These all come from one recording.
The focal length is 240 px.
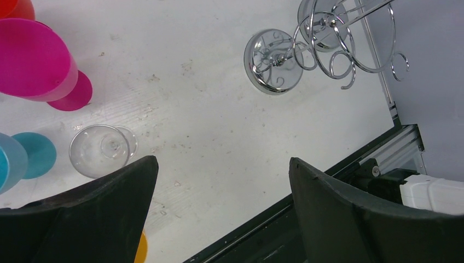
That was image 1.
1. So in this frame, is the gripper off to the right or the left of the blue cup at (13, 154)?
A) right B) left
A
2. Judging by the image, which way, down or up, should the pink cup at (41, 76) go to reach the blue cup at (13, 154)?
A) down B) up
A
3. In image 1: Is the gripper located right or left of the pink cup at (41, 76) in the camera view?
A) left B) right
B
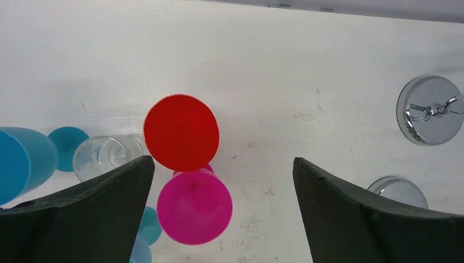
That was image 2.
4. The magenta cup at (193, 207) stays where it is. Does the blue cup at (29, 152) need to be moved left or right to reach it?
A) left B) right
B
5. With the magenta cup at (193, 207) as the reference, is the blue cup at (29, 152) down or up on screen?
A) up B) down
A
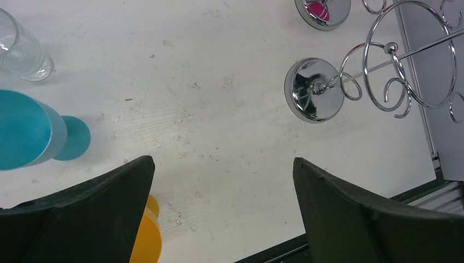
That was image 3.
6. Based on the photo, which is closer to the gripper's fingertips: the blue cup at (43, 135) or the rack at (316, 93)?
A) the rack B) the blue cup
B
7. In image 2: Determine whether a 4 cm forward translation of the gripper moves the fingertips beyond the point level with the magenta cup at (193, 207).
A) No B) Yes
B
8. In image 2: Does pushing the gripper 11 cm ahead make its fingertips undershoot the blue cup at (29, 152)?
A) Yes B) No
B
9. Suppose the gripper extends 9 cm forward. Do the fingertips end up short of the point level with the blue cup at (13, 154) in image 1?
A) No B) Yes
A
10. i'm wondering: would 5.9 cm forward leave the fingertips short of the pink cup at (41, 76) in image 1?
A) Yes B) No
A
